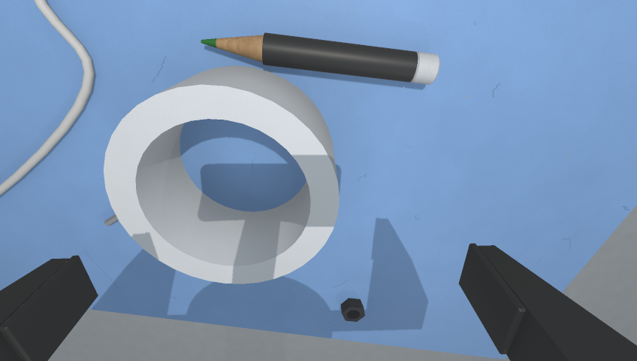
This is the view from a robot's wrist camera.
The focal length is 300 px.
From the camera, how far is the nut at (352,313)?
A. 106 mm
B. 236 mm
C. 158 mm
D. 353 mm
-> B
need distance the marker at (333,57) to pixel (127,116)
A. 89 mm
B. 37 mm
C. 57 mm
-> A
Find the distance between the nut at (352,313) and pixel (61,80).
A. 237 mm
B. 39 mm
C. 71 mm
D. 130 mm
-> A
